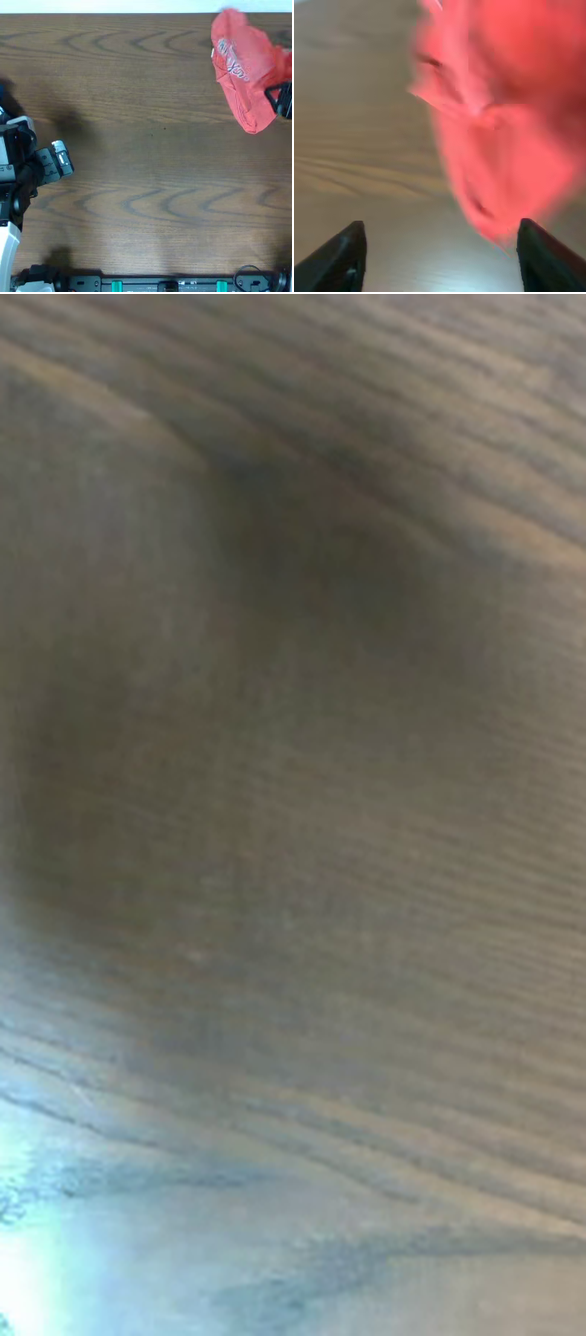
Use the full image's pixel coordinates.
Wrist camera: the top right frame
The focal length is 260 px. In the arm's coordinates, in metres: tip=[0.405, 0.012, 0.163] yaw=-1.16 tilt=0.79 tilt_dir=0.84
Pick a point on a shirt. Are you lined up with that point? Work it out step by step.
Shirt: pixel (524, 121)
Spot straight below the gripper: (511, 228)
Error right in the image ≈ 0.019 m
Error up in the image ≈ 0.102 m
Image right, in the arm's axes = (cos(yaw), sin(yaw)) = (cos(-1.16), sin(-1.16)) = (0.399, -0.917)
Image up, in the arm's axes = (-sin(yaw), cos(yaw)) = (0.917, 0.399)
Move = error right · image right + error up · image up = 0.019 · (0.399, -0.917) + 0.102 · (0.917, 0.399) = (0.101, 0.023) m
Target = tip + move = (0.405, 0.012) + (0.101, 0.023) = (0.506, 0.035) m
Length of the move = √(0.101² + 0.023²) = 0.104 m
Lined up (within 0.02 m)? 0.104 ≥ 0.02, so no
